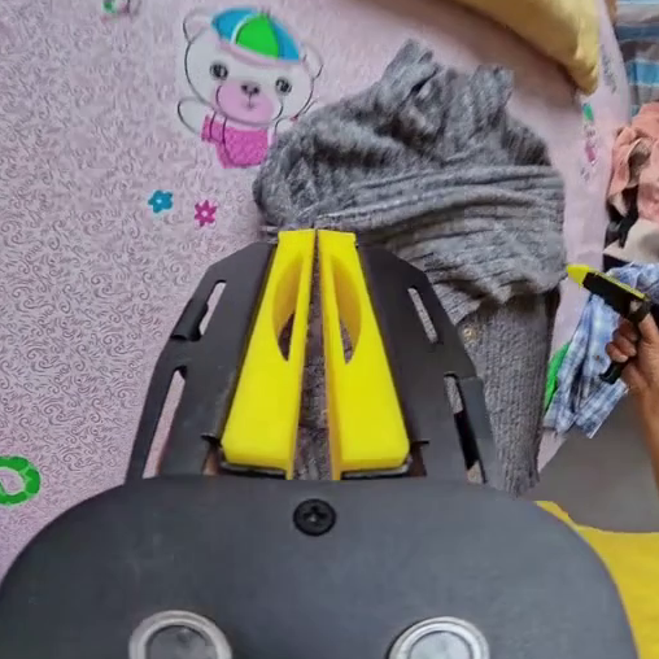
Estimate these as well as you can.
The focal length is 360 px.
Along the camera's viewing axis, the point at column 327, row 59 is 8.1 inches out.
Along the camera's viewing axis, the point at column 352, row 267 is 4.2 inches out.
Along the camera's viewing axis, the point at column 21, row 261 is 5.7 inches out.
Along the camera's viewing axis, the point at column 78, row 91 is 5.3 inches out.
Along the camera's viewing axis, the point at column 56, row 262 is 6.2 inches out.
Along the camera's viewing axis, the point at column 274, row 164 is 7.5 inches out.
